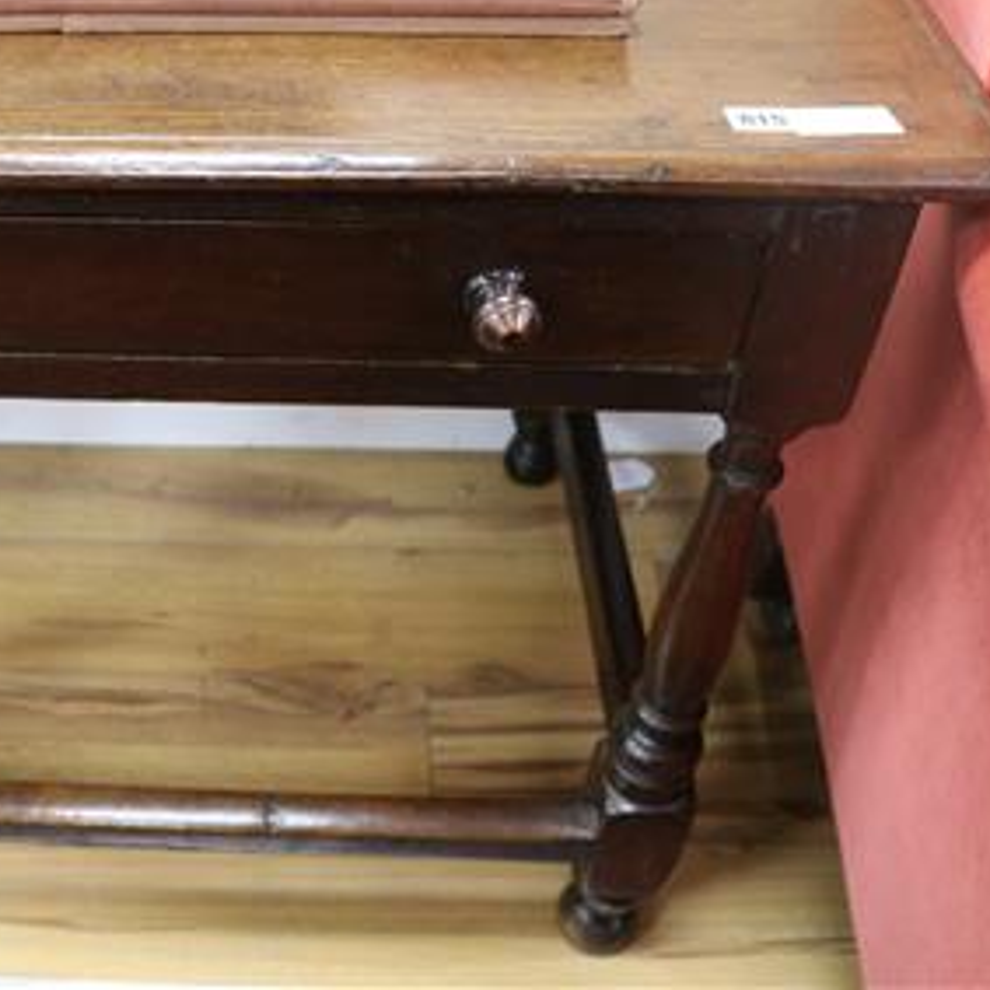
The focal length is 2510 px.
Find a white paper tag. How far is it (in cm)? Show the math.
Pixel: (820, 124)
Endpoints: (729, 120), (904, 127)
Apparent size = √((904 − 729)² + (127 − 120)²) = 175 px
Actual size ≈ 8.0 cm
Depth = focal length × actual size / apparent size = 2510 × 8.0 / 175 = 114.7 cm
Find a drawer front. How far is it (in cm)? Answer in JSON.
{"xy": [127, 288], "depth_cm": 121.5}
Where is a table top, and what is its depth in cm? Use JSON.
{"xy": [232, 96], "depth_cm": 116.5}
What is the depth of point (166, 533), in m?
1.881
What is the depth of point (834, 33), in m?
1.206
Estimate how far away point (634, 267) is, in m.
1.187
